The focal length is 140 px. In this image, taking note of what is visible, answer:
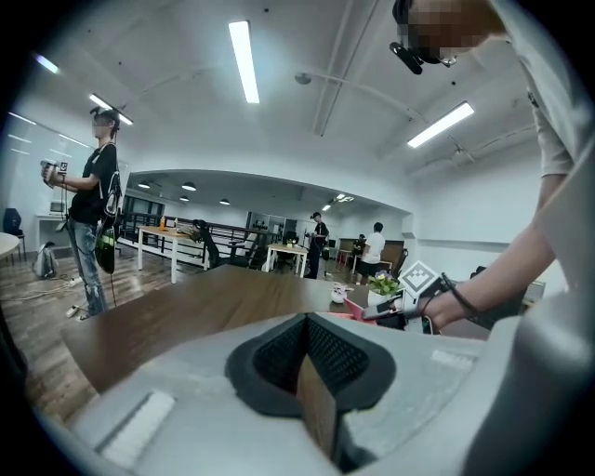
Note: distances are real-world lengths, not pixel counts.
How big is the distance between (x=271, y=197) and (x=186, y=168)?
2753mm

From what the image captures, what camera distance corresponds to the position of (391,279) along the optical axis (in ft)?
1.548

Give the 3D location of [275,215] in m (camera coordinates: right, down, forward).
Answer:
(-0.844, -0.880, 4.756)

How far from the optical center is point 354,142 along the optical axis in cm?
268.5

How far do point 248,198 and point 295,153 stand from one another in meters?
2.629

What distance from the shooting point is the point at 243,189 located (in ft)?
14.972

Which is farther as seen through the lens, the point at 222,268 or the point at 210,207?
the point at 210,207

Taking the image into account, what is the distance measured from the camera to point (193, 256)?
8.964ft

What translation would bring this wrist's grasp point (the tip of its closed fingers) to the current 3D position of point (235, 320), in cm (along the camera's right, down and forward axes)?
(-17.9, 15.9, 21.4)

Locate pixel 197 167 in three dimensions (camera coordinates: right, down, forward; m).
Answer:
(-2.265, -1.614, 2.480)

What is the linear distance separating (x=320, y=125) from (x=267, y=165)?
1399mm

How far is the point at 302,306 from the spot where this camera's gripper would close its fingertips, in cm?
40.8

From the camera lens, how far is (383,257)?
3.957 meters

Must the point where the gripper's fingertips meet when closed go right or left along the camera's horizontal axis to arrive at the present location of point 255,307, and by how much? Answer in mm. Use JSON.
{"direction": "left", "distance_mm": 150}

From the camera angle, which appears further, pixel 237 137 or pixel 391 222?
pixel 391 222

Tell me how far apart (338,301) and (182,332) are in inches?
20.15

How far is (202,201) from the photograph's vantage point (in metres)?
4.363

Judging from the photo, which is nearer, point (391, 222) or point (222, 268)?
point (222, 268)

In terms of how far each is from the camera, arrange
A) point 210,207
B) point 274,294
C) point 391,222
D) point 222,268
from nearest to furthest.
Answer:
point 274,294
point 222,268
point 391,222
point 210,207

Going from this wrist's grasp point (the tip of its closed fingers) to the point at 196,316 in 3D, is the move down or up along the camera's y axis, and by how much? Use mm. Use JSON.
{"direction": "down", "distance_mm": 146}

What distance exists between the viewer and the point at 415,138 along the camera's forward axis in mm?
1460

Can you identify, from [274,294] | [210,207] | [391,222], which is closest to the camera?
[274,294]

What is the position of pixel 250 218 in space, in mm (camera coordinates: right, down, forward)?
(-1808, -826, 4915)

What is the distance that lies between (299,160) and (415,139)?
211.4 cm

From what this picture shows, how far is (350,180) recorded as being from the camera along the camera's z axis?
276.0 cm

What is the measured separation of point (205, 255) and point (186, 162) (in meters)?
2.219

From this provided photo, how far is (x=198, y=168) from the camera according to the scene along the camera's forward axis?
8.146ft
